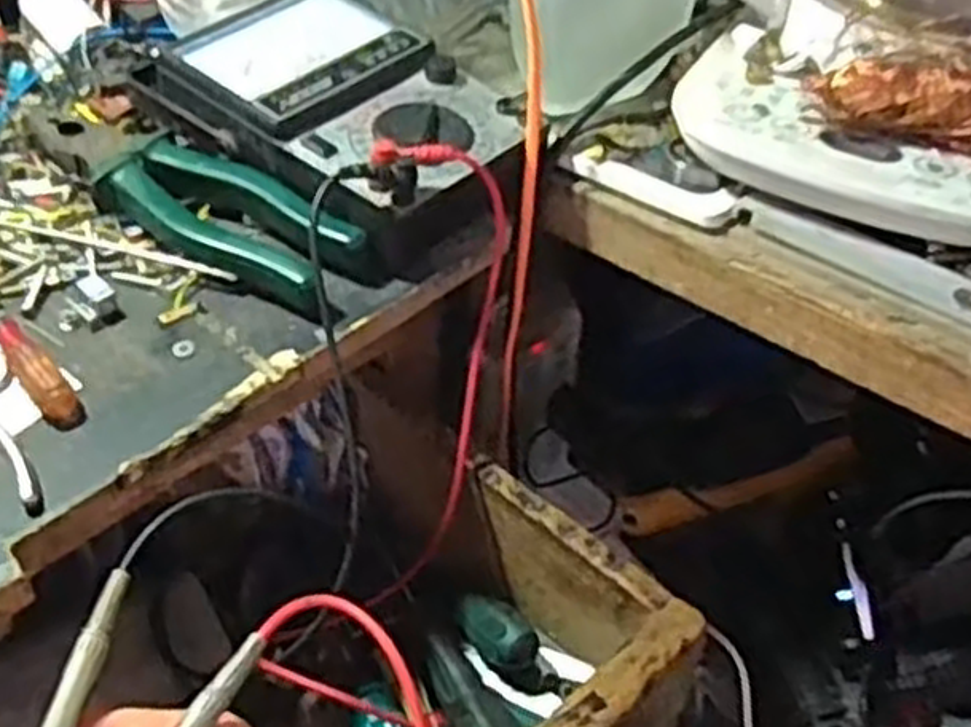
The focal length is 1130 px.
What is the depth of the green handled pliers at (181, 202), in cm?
53.1
